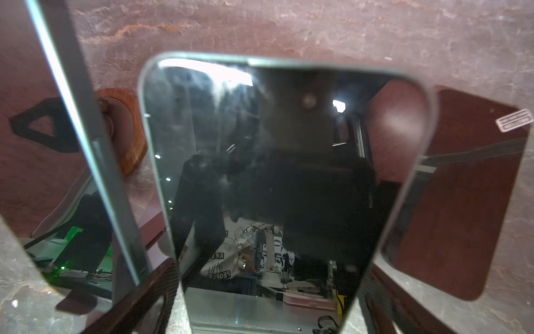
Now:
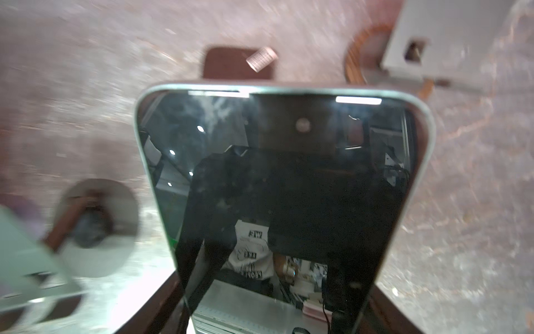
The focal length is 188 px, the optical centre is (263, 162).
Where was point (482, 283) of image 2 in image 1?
out of view
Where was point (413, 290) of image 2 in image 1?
out of view
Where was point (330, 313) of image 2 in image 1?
on the gripper
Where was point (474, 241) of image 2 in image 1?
out of view
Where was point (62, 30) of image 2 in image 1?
[270, 34]
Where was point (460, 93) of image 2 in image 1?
out of view
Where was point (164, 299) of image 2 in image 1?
on the gripper
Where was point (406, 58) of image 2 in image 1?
out of view
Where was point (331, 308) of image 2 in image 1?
on the gripper
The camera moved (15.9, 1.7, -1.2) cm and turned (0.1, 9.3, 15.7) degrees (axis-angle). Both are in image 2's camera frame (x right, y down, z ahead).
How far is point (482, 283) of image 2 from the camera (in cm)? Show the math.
Match in image 1: out of view, so can't triangulate
Depth by eye ≈ 17.6 cm
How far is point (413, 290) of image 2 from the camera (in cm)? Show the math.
Match in image 1: out of view, so can't triangulate
Depth by eye ≈ 17.4 cm
